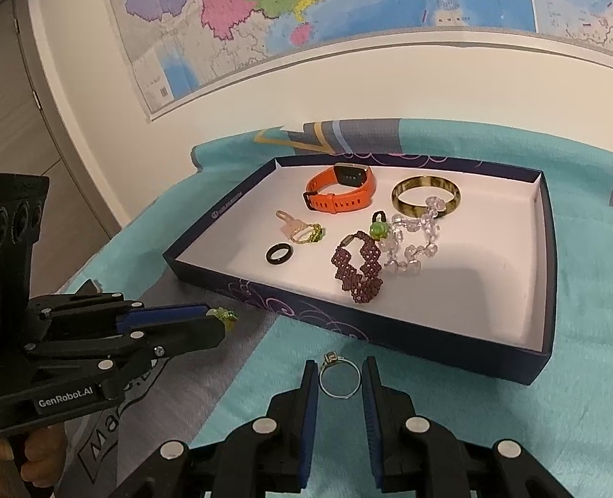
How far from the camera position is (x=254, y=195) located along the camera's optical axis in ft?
1.090

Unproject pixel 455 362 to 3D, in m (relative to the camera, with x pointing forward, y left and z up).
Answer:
(0.130, -0.075, -0.056)

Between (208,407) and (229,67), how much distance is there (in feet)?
1.587

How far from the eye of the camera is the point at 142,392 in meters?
0.183

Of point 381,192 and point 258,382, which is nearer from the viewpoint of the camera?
point 258,382

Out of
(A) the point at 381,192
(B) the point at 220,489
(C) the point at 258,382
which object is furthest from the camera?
(A) the point at 381,192

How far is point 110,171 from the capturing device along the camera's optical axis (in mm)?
1060

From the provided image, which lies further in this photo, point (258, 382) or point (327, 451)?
point (258, 382)

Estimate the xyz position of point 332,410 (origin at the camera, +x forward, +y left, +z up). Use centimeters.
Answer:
(13.8, -1.2, -8.2)

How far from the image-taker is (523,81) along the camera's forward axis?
21.4 centimetres

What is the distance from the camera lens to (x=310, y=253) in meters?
0.241

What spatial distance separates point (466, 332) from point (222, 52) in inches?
20.16

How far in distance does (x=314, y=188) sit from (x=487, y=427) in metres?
0.263

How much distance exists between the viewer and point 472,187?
242 millimetres

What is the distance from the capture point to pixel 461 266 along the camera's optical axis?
183 millimetres

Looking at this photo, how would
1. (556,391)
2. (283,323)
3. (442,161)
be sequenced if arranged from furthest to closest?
(442,161)
(283,323)
(556,391)

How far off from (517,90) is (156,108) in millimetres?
708

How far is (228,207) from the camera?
1.039 ft

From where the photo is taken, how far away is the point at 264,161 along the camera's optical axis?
1.588 feet

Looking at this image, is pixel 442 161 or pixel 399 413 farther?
pixel 442 161

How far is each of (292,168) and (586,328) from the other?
0.334 m

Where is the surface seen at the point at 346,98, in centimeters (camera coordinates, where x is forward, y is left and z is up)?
(35.9, -4.7, 19.9)

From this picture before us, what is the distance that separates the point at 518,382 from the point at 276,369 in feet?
0.451
